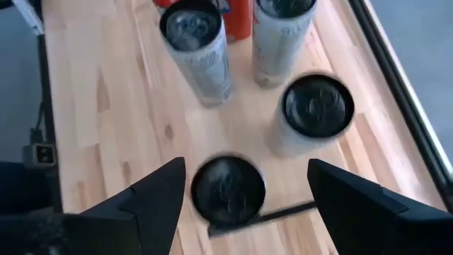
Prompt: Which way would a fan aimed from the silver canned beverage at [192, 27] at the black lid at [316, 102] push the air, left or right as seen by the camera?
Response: right

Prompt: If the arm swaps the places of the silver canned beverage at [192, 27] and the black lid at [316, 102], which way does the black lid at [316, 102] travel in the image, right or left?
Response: left

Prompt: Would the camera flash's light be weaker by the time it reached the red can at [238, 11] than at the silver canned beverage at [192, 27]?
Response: yes

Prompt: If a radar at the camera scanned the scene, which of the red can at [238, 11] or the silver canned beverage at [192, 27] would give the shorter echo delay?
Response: the silver canned beverage

